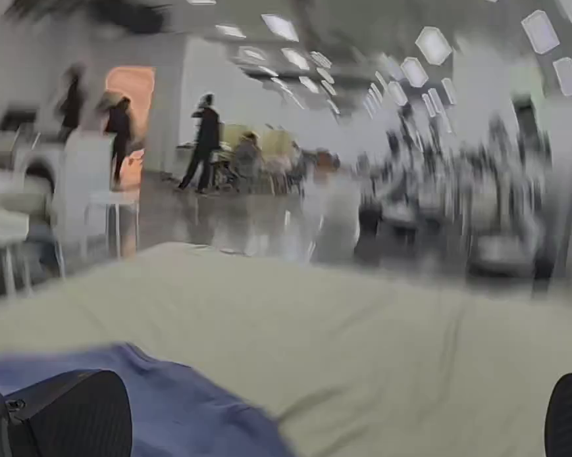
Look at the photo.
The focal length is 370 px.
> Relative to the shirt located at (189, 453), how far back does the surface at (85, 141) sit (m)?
2.131 m.
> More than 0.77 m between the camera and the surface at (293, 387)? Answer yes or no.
No.
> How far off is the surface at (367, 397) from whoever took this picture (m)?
0.586 m.
